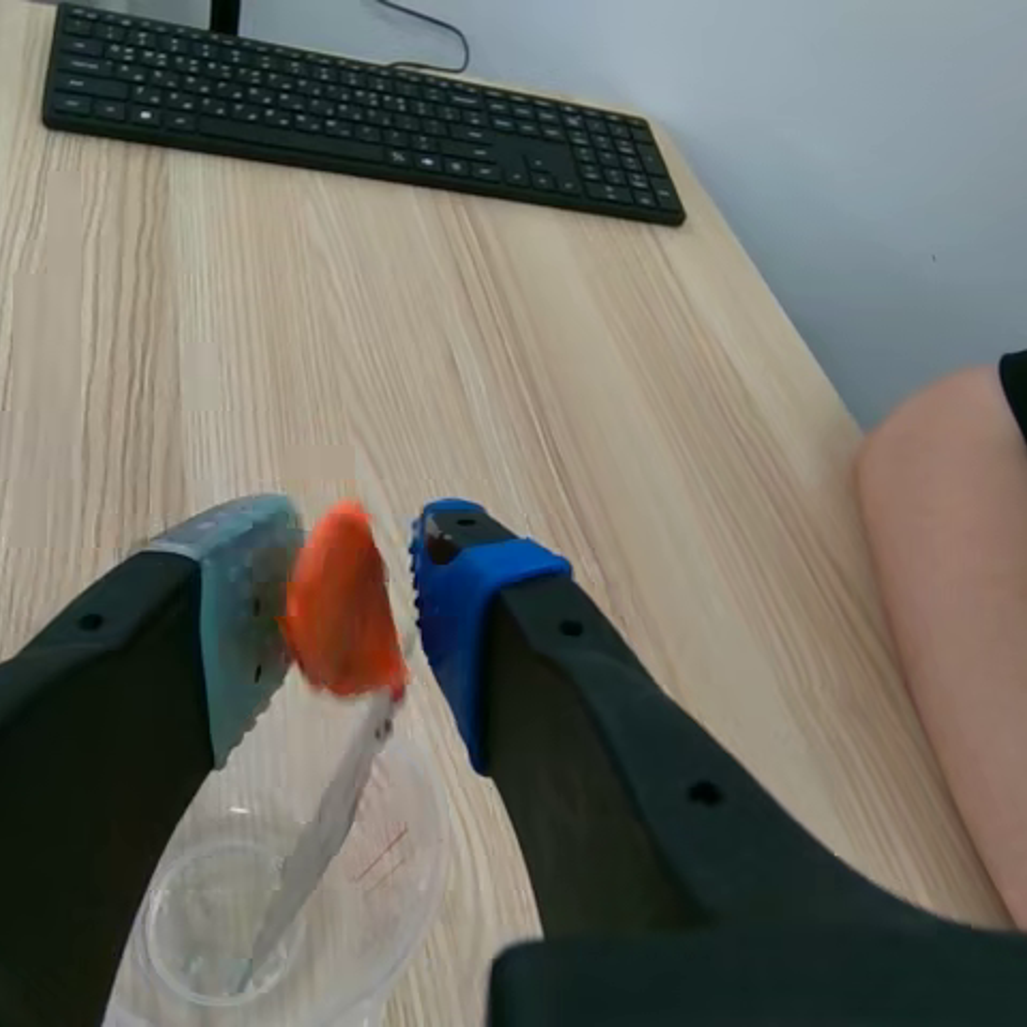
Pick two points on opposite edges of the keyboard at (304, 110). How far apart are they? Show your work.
Real span ≈ 41.0 cm
Edges: (50, 64), (669, 177)
Apparent span = √((669 − 50)² + (177 − 64)²) = 629 px
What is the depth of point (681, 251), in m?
0.571
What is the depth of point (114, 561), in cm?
31.8
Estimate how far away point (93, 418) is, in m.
0.356
